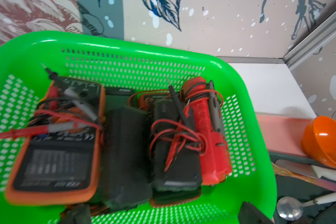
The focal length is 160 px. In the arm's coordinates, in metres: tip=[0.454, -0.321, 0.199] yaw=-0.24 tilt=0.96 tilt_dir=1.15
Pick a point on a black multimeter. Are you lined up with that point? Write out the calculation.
Black multimeter: pixel (124, 158)
Going straight down, the gripper lands at: (137, 207)
Gap right in the picture ~ -0.027 m
Gap up in the picture ~ 0.050 m
Picture right, in the arm's axes = (cos(yaw), sin(yaw)) = (cos(-0.24), sin(-0.24)) = (0.971, -0.238)
Picture up, in the arm's axes = (-sin(yaw), cos(yaw)) = (0.238, 0.971)
Move = gap right * picture right + gap up * picture up = -0.027 * (0.971, -0.238) + 0.050 * (0.238, 0.971) = (-0.014, 0.055) m
New position = tip + move = (0.454, -0.321) + (-0.014, 0.055) = (0.440, -0.266) m
Distance to move = sqrt((-0.014)**2 + 0.055**2) = 0.057 m
Lined up (within 0.02 m)? 0.057 >= 0.02, so no
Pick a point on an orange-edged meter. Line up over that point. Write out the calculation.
Orange-edged meter: pixel (54, 158)
Going straight down, the gripper lands at: (137, 207)
Gap right in the picture ~ -0.101 m
Gap up in the picture ~ 0.044 m
Picture right, in the arm's axes = (cos(yaw), sin(yaw)) = (cos(-0.24), sin(-0.24)) = (0.971, -0.238)
Picture up, in the arm's axes = (-sin(yaw), cos(yaw)) = (0.238, 0.971)
Move = gap right * picture right + gap up * picture up = -0.101 * (0.971, -0.238) + 0.044 * (0.238, 0.971) = (-0.088, 0.067) m
New position = tip + move = (0.454, -0.321) + (-0.088, 0.067) = (0.366, -0.254) m
Distance to move = sqrt((-0.088)**2 + 0.067**2) = 0.111 m
Lined up to begin with (within 0.02 m)? 0.111 >= 0.02, so no
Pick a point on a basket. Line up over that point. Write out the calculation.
Basket: pixel (113, 44)
Going straight down, the gripper lands at: (137, 207)
Gap right in the picture ~ -0.064 m
Gap up in the picture ~ 0.217 m
Picture right, in the arm's axes = (cos(yaw), sin(yaw)) = (cos(-0.24), sin(-0.24)) = (0.971, -0.238)
Picture up, in the arm's axes = (-sin(yaw), cos(yaw)) = (0.238, 0.971)
Move = gap right * picture right + gap up * picture up = -0.064 * (0.971, -0.238) + 0.217 * (0.238, 0.971) = (-0.010, 0.226) m
New position = tip + move = (0.454, -0.321) + (-0.010, 0.226) = (0.444, -0.095) m
Distance to move = sqrt((-0.010)**2 + 0.226**2) = 0.226 m
Lined up to begin with (within 0.02 m)? 0.226 >= 0.02, so no
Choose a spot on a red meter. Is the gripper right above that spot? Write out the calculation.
Red meter: pixel (210, 141)
Going straight down, the gripper lands at: (137, 207)
Gap right in the picture ~ 0.095 m
Gap up in the picture ~ 0.083 m
Picture right, in the arm's axes = (cos(yaw), sin(yaw)) = (cos(-0.24), sin(-0.24)) = (0.971, -0.238)
Picture up, in the arm's axes = (-sin(yaw), cos(yaw)) = (0.238, 0.971)
Move = gap right * picture right + gap up * picture up = 0.095 * (0.971, -0.238) + 0.083 * (0.238, 0.971) = (0.112, 0.058) m
New position = tip + move = (0.454, -0.321) + (0.112, 0.058) = (0.566, -0.263) m
Distance to move = sqrt(0.112**2 + 0.058**2) = 0.126 m
Lined up (within 0.02 m)? 0.126 >= 0.02, so no
